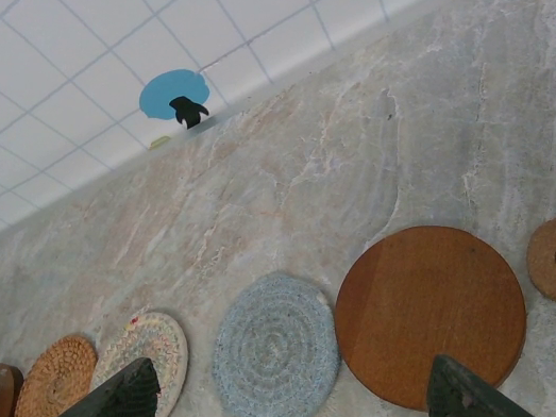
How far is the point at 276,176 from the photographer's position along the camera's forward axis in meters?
0.375

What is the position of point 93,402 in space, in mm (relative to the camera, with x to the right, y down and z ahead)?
(-32, 33, 70)

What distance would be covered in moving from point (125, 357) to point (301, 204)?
0.200 metres

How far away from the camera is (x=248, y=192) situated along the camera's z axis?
0.385 meters

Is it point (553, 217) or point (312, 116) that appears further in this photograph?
point (312, 116)

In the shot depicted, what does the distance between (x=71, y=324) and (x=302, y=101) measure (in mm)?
327

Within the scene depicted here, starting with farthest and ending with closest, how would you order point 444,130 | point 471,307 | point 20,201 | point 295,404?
point 20,201 > point 444,130 > point 295,404 > point 471,307

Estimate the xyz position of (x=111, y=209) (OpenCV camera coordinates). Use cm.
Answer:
(-19.8, 0.1, 49.7)

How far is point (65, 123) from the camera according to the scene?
20.33 inches

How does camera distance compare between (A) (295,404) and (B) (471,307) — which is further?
(A) (295,404)

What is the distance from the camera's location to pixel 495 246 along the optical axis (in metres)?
0.246

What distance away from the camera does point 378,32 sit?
42.5 cm

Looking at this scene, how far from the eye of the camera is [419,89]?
1.110 feet

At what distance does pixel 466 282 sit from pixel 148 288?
0.281m

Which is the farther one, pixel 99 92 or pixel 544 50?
pixel 99 92

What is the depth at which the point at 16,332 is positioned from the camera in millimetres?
475

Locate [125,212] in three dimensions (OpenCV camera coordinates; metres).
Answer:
(-0.174, 0.004, 0.478)

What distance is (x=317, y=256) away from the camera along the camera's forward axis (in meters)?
0.310

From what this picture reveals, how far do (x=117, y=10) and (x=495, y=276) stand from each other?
1.323 feet

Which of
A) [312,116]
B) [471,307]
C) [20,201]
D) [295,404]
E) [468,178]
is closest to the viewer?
[471,307]

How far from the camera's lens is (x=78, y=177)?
0.592 metres

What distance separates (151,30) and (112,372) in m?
0.331

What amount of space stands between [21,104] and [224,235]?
312mm
